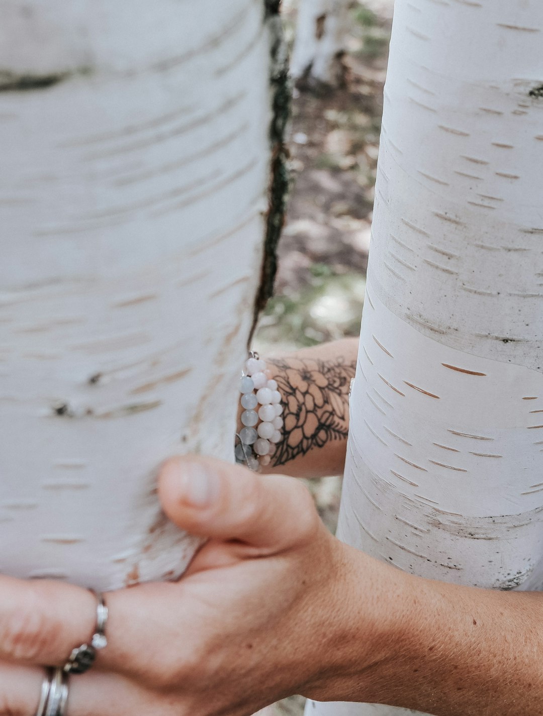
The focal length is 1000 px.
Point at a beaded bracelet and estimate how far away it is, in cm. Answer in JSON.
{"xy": [251, 417], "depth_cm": 51.2}
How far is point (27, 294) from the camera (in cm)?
24.9
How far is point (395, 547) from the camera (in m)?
0.419
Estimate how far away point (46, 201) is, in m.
0.240
